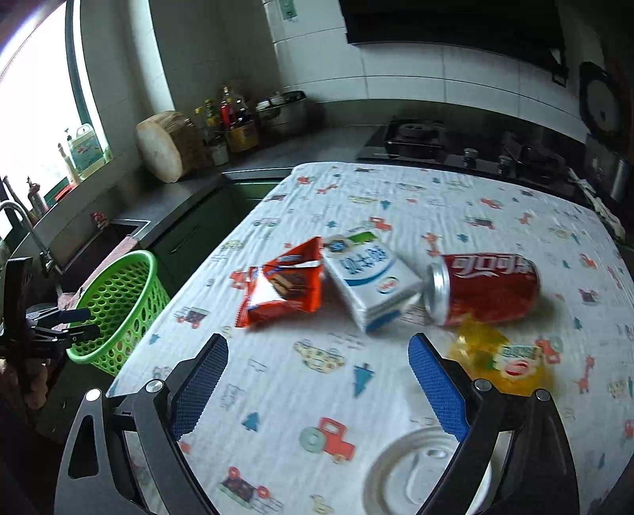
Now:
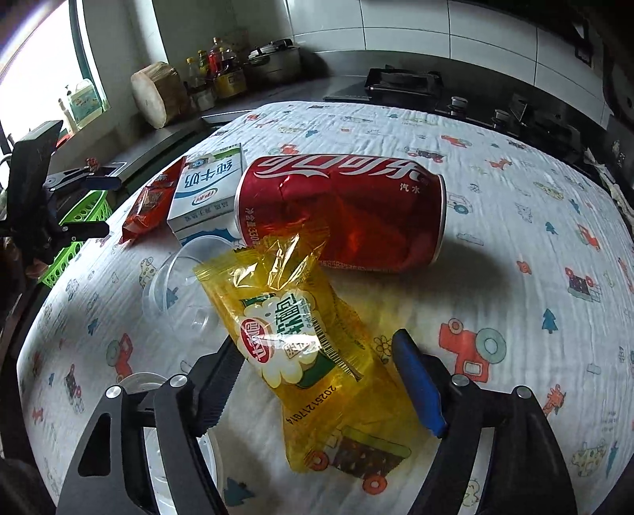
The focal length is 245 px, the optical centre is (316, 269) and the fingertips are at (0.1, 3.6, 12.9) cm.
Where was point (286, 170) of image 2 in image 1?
[474, 271]
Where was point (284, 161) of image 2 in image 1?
[468, 265]
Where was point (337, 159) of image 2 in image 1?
[492, 261]
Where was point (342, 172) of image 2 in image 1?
[502, 272]
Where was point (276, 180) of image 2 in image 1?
[473, 280]
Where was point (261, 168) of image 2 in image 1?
[457, 270]
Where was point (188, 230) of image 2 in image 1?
[377, 315]
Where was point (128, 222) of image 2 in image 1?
[267, 306]
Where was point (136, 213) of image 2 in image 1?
[277, 297]
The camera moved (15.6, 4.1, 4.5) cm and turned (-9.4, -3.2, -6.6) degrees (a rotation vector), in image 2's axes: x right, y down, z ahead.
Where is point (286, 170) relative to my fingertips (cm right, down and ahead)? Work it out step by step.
Match in image 1: (474, 271)
Lens distortion: too large to triangulate
Depth by eye ≈ 11.7 cm
Right of the camera ≈ -1.5 cm
Down from the camera ≈ -5.1 cm
Offset = (right, down, depth) - fingertips = (-1.5, -5.1, 11.7) - (0.1, 3.6, 12.9) = (-1.6, -8.7, -1.2) cm
Between the fingers? no
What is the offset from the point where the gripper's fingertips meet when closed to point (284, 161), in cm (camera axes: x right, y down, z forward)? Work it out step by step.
Match in image 1: (468, 265)
Lens distortion: too large to triangulate
Depth by eye ≈ 12.3 cm
Right of the camera ≈ -1.7 cm
Down from the camera ≈ -5.9 cm
Offset = (right, down, depth) - fingertips = (-1.7, -5.9, 12.3) - (0.1, 3.6, 12.9) = (-1.8, -9.5, -0.6) cm
Between the fingers? no
